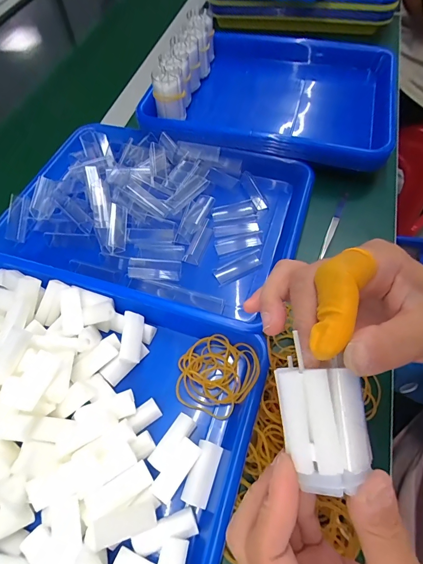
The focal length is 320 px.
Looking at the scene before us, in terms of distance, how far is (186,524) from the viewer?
0.225m

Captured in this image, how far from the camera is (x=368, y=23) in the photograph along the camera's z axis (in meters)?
0.619

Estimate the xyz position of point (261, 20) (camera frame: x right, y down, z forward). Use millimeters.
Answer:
(98, -514, 654)

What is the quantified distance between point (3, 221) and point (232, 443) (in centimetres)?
34.6

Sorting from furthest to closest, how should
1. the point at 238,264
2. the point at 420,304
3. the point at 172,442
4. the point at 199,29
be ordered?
the point at 199,29
the point at 238,264
the point at 172,442
the point at 420,304

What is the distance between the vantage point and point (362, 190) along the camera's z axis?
42.2 centimetres

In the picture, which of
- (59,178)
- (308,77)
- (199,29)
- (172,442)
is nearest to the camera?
(172,442)

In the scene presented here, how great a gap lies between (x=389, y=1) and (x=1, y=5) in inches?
67.78

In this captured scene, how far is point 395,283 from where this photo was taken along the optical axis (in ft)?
0.563

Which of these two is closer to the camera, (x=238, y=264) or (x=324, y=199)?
(x=238, y=264)

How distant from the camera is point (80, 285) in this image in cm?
32.3

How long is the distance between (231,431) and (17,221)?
1.100ft

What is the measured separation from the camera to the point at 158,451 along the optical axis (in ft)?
0.827

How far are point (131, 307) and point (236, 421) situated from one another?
0.145 m

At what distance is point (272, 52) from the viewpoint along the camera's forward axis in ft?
1.812

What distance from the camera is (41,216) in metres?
0.380

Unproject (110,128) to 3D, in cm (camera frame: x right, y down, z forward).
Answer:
(-14.6, -22.0, 46.9)

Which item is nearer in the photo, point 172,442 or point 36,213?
point 172,442

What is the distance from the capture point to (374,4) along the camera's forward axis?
589mm

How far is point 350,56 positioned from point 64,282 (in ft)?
1.818

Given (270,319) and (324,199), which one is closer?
(270,319)

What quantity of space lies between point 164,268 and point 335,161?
0.252m

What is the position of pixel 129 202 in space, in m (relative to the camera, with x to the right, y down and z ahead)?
(-0.098, -0.095, 0.386)
